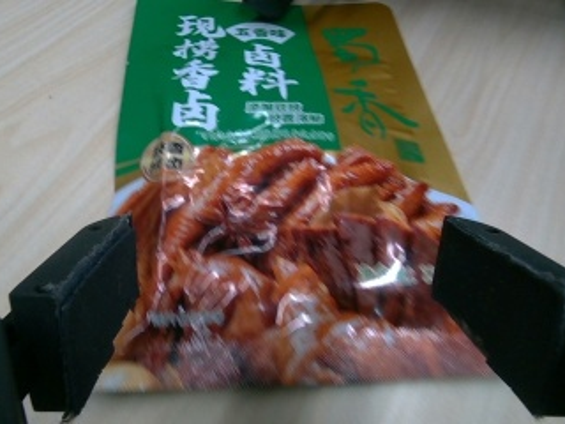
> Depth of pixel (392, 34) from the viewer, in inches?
Around 9.5 in
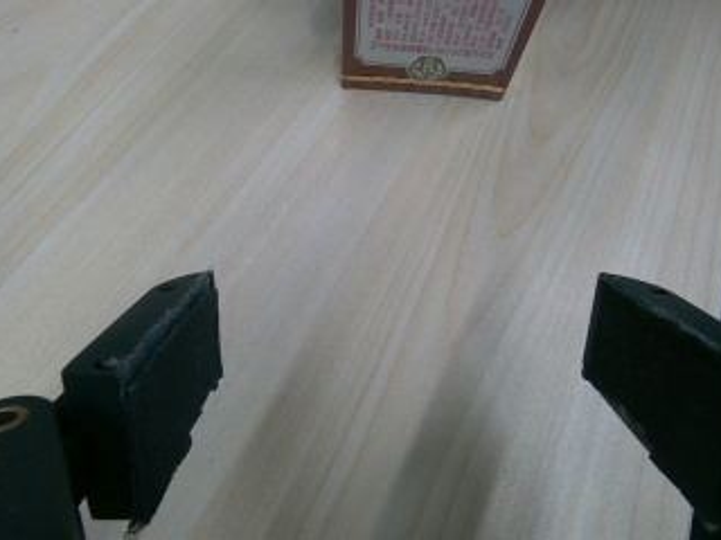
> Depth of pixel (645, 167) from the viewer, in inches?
Around 6.7 in
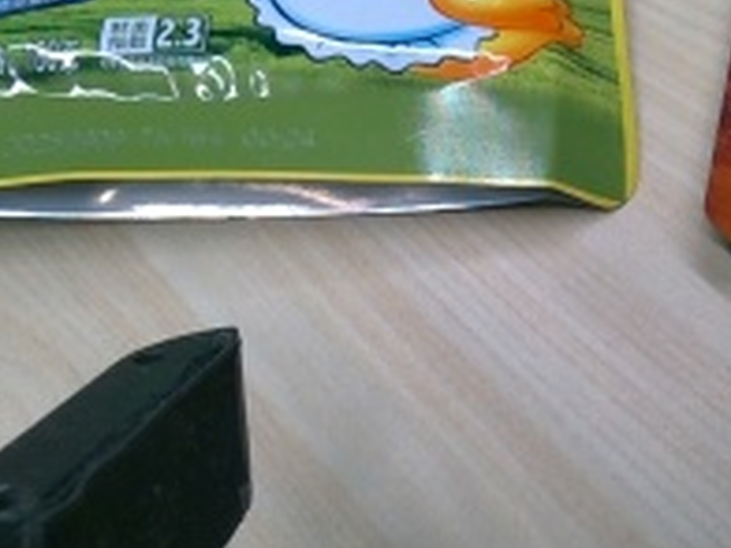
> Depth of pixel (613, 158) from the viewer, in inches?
Around 5.6 in
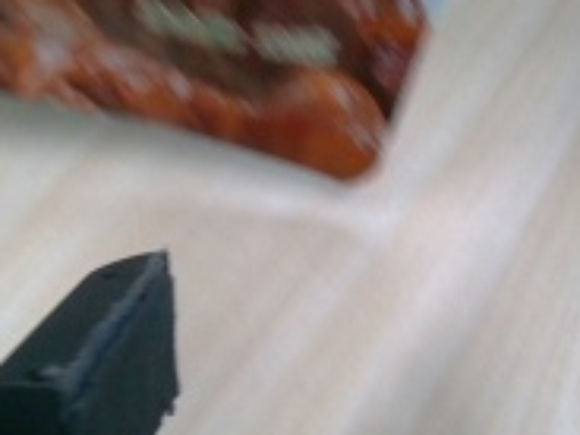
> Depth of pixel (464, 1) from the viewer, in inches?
Around 9.7 in
